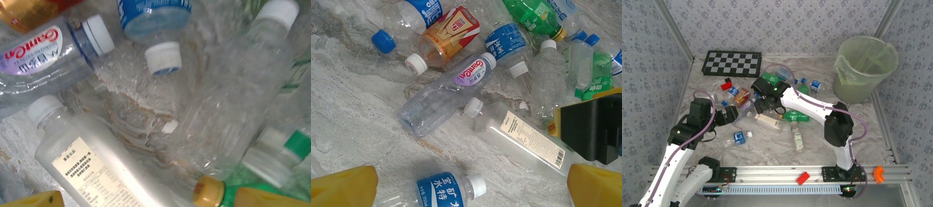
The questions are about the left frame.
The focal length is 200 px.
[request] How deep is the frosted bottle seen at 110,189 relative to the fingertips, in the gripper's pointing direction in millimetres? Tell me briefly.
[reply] The frosted bottle seen at 110,189: 54 millimeters.
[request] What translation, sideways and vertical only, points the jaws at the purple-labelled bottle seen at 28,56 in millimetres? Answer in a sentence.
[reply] Move the gripper 96 millimeters to the left and 52 millimeters up.
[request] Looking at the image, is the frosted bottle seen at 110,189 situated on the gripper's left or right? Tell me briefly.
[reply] Left, as far as I can tell.
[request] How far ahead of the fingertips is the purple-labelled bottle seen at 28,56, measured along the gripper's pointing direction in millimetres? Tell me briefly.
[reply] Around 98 millimeters forward.
